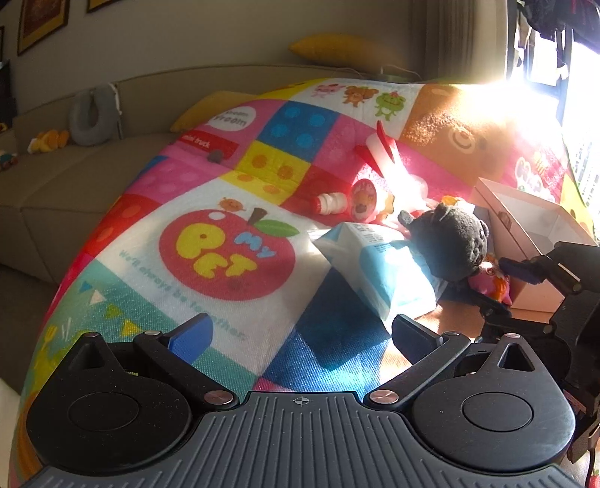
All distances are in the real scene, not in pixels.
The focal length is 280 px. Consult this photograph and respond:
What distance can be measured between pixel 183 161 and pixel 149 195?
0.336 feet

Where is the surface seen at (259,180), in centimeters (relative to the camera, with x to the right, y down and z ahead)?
(-5.8, -9.5, 38.4)

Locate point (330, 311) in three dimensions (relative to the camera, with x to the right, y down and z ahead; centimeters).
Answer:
(2.5, 5.2, 22.7)

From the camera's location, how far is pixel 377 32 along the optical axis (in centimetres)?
87.6

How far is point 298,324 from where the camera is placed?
0.213 metres

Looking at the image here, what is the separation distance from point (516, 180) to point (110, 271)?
601mm

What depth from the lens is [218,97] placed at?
0.783 meters

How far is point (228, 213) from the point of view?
1.006ft

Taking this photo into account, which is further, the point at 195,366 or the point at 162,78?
the point at 162,78

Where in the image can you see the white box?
(525, 225)

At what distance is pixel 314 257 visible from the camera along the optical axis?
280 mm

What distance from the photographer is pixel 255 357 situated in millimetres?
184

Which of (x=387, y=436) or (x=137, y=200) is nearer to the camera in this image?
(x=387, y=436)

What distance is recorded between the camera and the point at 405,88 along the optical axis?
16.13 inches

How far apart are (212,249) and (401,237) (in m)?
0.175

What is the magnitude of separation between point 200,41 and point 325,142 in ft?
3.461

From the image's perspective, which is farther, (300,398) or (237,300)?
(237,300)

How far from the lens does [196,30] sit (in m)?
0.910
